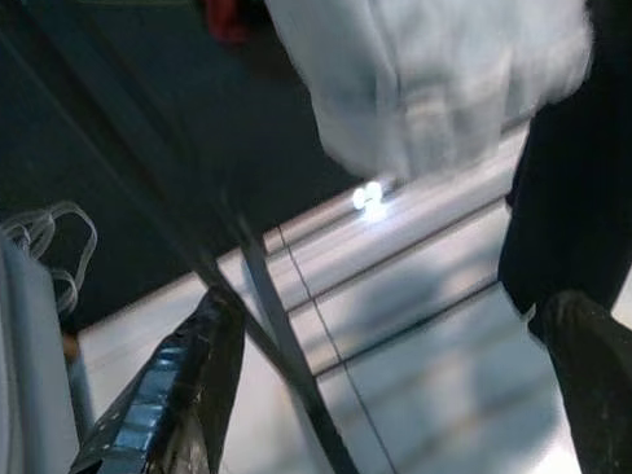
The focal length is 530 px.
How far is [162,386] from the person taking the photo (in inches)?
2.87

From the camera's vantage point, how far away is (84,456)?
0.216 ft

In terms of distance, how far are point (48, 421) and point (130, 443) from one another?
20.59 inches

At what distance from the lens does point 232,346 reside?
93mm

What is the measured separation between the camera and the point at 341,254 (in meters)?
0.854

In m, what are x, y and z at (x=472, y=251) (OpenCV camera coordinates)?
(0.232, 0.022, 0.772)

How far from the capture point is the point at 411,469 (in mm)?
634

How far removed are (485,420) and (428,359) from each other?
0.353 feet

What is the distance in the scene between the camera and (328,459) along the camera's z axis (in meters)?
0.675

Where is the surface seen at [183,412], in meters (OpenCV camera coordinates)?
(-0.018, 0.024, 0.072)

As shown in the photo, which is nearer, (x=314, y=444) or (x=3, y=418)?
(x=3, y=418)

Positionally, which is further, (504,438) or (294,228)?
(294,228)

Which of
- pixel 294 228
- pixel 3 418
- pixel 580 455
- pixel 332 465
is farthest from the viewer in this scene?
pixel 294 228

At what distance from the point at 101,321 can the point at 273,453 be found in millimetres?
422

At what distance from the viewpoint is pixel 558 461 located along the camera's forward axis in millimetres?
586

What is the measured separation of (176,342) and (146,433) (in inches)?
0.78

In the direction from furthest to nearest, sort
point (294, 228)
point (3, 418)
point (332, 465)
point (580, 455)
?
point (294, 228), point (332, 465), point (3, 418), point (580, 455)

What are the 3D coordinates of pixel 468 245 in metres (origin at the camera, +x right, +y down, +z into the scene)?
(0.229, 0.013, 0.782)

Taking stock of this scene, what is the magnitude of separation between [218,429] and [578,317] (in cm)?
6.4

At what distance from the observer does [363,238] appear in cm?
85.8

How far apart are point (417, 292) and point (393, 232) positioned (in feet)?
0.393

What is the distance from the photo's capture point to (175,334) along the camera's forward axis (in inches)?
3.52
